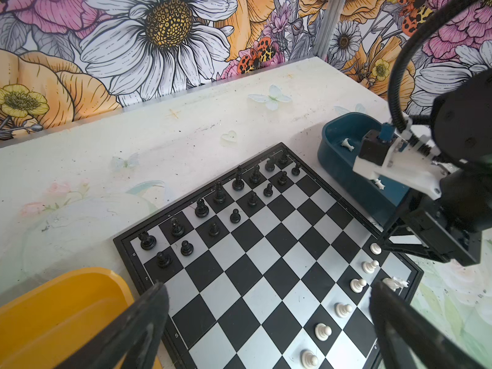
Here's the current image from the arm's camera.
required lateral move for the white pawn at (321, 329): right
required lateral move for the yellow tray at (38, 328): left
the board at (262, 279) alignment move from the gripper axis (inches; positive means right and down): (-0.3, 5.8)
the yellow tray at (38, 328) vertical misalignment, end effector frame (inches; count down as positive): 5.3
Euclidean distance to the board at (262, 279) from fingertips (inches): 7.7
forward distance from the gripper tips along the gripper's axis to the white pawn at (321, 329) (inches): 3.2
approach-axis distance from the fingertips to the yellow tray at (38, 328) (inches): 2.6
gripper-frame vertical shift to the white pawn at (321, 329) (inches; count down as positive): 6.8
